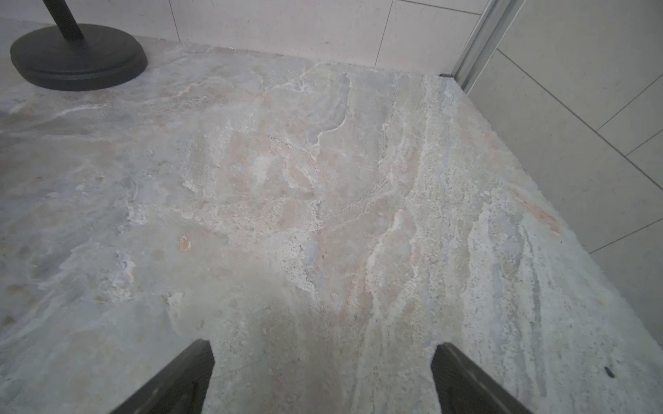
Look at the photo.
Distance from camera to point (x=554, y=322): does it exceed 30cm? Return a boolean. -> false
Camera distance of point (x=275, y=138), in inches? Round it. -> 10
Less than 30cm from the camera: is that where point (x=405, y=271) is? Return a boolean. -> true
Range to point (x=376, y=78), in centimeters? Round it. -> 37
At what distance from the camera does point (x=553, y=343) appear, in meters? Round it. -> 0.16
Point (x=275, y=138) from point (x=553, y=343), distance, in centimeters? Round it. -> 27
